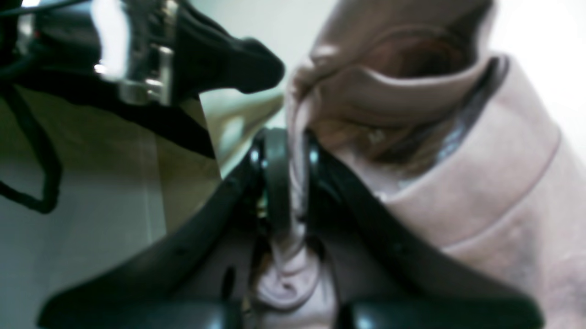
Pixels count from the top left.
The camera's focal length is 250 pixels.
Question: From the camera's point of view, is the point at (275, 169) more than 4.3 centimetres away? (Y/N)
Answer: Y

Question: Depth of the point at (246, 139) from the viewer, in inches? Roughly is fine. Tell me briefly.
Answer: The distance between the lens and the point at (246, 139) is 10 inches.

